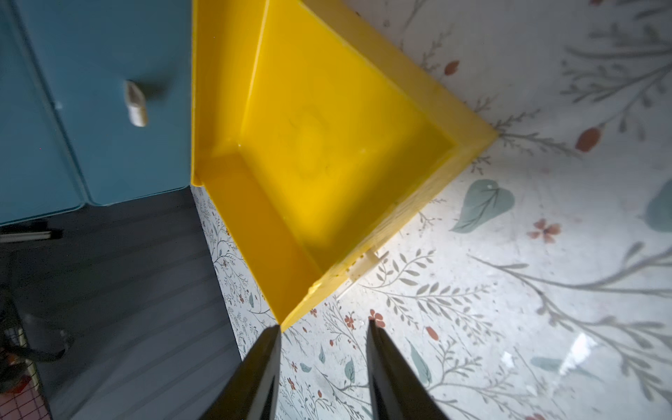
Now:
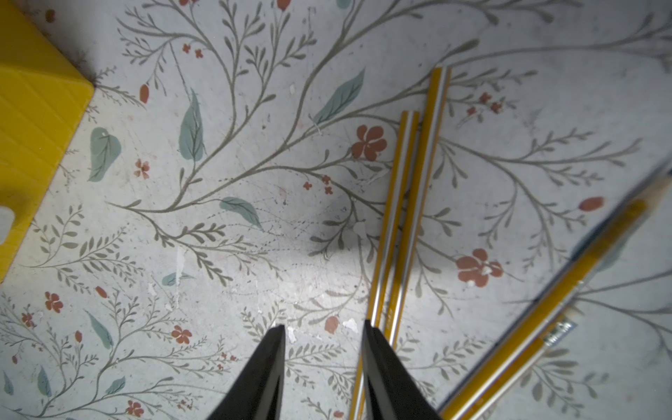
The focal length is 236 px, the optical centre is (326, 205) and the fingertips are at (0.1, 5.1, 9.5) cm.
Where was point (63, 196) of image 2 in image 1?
[413, 239]
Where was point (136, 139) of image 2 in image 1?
[547, 196]
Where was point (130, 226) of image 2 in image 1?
[497, 288]
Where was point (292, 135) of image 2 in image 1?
out of view
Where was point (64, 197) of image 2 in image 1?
[414, 240]
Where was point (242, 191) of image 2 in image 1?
out of view
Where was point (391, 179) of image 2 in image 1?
out of view
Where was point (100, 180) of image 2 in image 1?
[467, 233]
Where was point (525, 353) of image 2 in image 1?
out of view
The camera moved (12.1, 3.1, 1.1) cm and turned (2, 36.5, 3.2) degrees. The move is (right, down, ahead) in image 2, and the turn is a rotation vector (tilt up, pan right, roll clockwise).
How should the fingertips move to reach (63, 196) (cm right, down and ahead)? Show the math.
Match in image 1: (413, 239)
Lens distortion: small
Corrected for the turn = (413, 239) rotated by (-2, -36.5, -3.2) degrees = (259, 246)
Disparity in x = 259 - 63 = 196 px
Pixels from centre = 259 - 326 = -67 px
Depth = (focal length · move right - pixels from centre · move ahead) / disparity = (236 · 12.1 - (-67) · 1.1) / 196 = (2855.6 - (-73.7)) / 196 = 2929.3 / 196 = 14.9 cm
Right of the camera = (x - centre x) · depth / focal length = (63 - 326) · 14.9 / 236 = -16.6 cm
Down from the camera = (y - centre y) · depth / focal length = (196 - 205) · 14.9 / 236 = -0.6 cm
From the fingertips = (right, down, depth) - fingertips = (-16.6, -0.6, 14.9) - (0.1, 5.1, 9.5) = (-16.7, -5.7, 5.4) cm
Is that point where the fingertips would close? no
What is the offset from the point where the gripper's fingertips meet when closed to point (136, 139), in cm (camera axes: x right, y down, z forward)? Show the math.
Match in image 1: (547, 196)
Lens distortion: small
Corrected for the turn = (547, 196) rotated by (-2, -36.5, -3.2) degrees = (353, 200)
Disparity in x = 353 - 136 = 217 px
Pixels from centre = 353 - 326 = 27 px
Depth = (focal length · move right - pixels from centre · move ahead) / disparity = (236 · 12.1 - 27 · 1.1) / 217 = (2855.6 - 29.7) / 217 = 2825.9 / 217 = 13.0 cm
Right of the camera ≈ -10.5 cm
Down from the camera ≈ -3.4 cm
From the fingertips = (right, down, depth) - fingertips = (-10.5, -3.4, 13.0) - (0.1, 5.1, 9.5) = (-10.6, -8.5, 3.5) cm
Is that point where the fingertips would close? no
